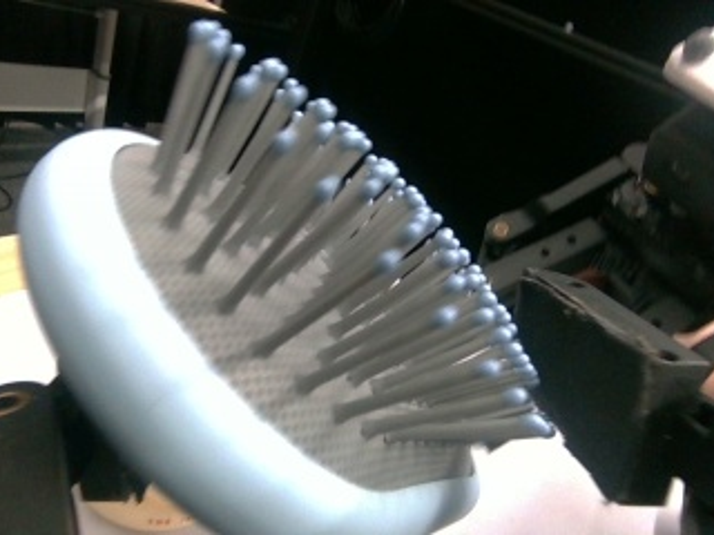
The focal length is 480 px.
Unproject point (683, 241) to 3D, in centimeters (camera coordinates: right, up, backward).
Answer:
(10.3, 0.8, -16.4)

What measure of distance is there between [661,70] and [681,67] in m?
1.099

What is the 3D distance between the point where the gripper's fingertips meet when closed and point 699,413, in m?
0.081

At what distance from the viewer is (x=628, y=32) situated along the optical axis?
109.5 centimetres

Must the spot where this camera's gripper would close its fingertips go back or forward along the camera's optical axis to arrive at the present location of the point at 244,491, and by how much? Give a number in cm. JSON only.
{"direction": "back", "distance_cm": 5.0}

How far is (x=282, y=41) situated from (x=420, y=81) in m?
0.446

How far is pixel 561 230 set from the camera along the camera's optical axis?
0.594 feet

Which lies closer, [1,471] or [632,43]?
[1,471]

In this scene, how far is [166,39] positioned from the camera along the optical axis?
188.3cm

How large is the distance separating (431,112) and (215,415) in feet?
4.303

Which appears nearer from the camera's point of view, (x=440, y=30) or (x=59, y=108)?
(x=440, y=30)

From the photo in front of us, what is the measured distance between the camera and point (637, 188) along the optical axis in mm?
176

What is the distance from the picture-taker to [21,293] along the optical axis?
35.2 centimetres

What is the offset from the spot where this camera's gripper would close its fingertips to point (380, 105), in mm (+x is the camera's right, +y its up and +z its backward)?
(63, 459, -1247)

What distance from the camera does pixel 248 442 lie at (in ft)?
0.214

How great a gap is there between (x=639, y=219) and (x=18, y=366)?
14.07 inches

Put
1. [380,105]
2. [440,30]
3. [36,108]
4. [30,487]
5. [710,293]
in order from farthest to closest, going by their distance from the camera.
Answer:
[36,108]
[380,105]
[440,30]
[710,293]
[30,487]

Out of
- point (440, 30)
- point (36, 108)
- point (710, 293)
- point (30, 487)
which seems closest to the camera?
point (30, 487)

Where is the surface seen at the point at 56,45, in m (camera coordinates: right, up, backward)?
(-0.963, 0.715, -1.448)

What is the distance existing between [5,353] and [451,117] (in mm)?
1156

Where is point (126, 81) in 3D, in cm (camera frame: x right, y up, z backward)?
(-93.2, 75.4, -185.4)

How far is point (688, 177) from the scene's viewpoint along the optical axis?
0.513 ft

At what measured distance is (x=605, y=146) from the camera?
43.38 inches

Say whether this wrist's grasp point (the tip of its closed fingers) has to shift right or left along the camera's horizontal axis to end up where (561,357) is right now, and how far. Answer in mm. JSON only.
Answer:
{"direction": "right", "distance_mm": 57}

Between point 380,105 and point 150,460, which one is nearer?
point 150,460

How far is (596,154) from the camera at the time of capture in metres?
1.115

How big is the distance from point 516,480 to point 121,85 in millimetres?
2019
